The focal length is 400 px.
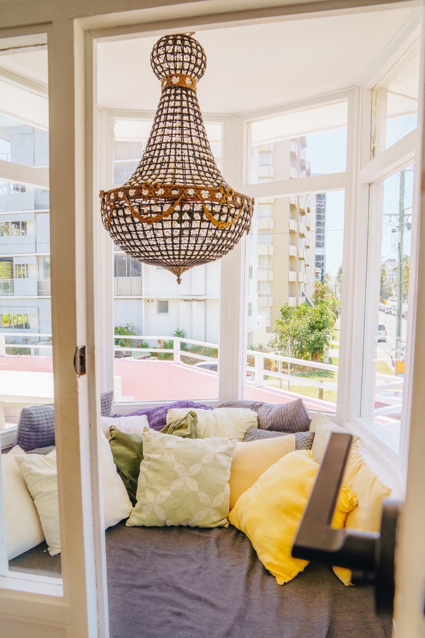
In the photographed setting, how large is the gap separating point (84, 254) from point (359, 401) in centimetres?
191

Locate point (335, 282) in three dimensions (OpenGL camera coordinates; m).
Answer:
(0.73, 0.21, -2.39)

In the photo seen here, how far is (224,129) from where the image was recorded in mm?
2576

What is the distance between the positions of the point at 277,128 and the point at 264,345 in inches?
53.7

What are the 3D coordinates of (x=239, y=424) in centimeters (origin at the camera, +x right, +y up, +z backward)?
(15, -58, -222)

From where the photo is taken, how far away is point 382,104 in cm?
207

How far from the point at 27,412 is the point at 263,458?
47.1 inches

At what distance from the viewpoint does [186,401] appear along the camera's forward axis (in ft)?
8.13

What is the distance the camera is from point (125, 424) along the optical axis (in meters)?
2.18

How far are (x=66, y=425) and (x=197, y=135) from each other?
0.99 metres

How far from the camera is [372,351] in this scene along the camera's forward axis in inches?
86.4

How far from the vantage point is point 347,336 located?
7.67ft

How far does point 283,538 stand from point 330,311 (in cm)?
132

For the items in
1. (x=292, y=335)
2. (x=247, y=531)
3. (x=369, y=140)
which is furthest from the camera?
(x=292, y=335)

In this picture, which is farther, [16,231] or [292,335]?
[292,335]

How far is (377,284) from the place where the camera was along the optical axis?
2117 mm

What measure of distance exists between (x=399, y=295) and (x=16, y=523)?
174 cm

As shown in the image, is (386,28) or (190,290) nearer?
(386,28)

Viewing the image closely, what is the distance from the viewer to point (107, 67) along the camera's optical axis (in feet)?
6.58

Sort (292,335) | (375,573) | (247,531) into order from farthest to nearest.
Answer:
1. (292,335)
2. (247,531)
3. (375,573)

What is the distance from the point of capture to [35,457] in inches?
44.0

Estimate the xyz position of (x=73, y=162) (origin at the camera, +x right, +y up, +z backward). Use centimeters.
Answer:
(-29, 32, -83)

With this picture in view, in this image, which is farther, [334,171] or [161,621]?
[334,171]
